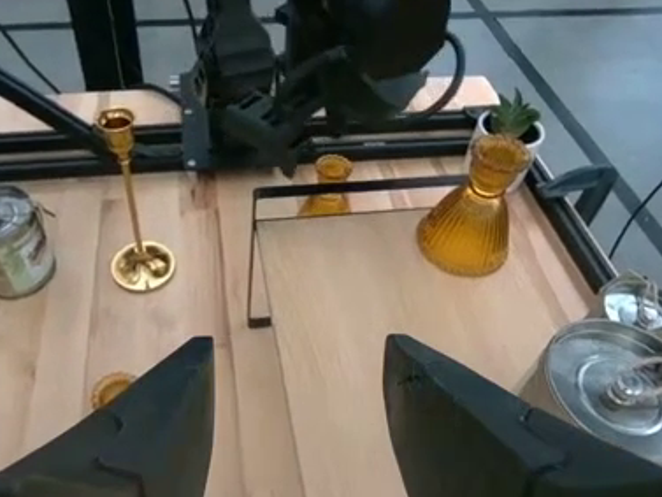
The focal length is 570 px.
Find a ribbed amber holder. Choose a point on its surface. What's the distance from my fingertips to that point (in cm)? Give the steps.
Where the fingertips would meet: at (305, 358), depth ≈ 10.9 cm
Ribbed amber holder: at (462, 229), depth ≈ 41.8 cm
Forward = object depth - fingertip depth = 41.8 - 10.9 = 30.9 cm
Right of the fingertips ≈ 14.6 cm
Down from the fingertips ≈ -4.2 cm
Total distance = √(forward² + right² + down²) = √(30.9² + 14.6² + (-4.2)²) = 34.4 cm
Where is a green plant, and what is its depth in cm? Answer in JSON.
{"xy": [513, 115], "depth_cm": 66.6}
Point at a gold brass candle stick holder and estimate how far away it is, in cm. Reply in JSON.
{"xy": [143, 266], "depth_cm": 61.4}
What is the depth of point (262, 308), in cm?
58.2
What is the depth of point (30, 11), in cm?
273.1
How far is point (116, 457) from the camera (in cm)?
6.0
